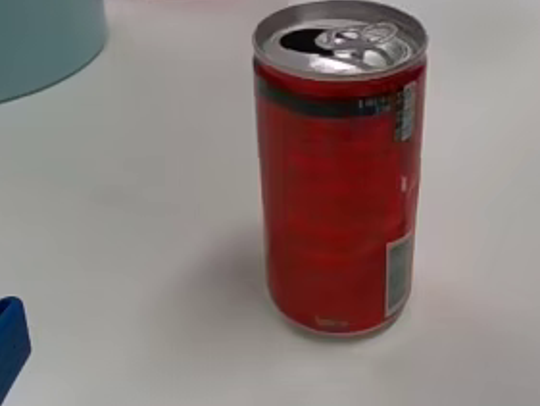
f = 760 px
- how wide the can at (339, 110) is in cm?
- approx. 4.9 centimetres
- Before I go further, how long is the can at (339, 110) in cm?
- approx. 11.0 centimetres
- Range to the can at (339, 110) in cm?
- approx. 20.9 centimetres
